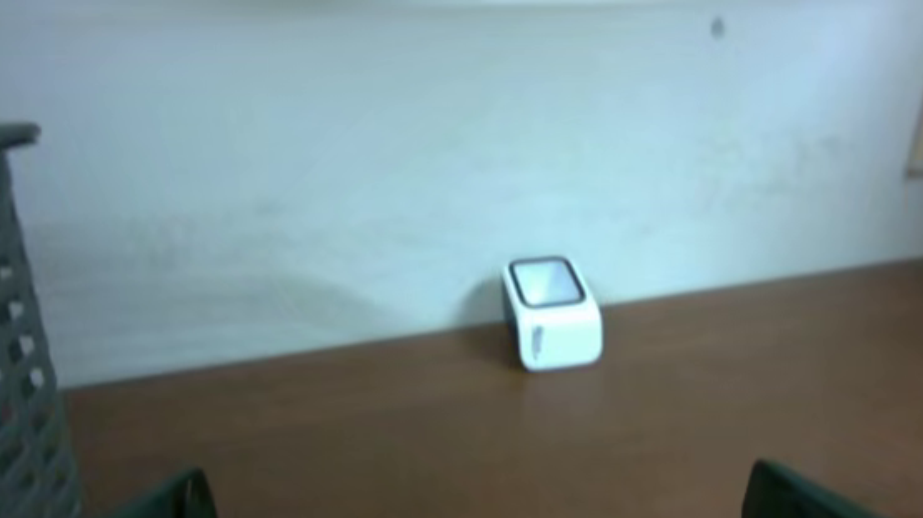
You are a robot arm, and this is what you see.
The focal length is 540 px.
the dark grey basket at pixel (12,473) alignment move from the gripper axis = Left by 24.6 cm, down by 13.1 cm.
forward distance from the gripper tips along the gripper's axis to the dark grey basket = 13.9 cm.
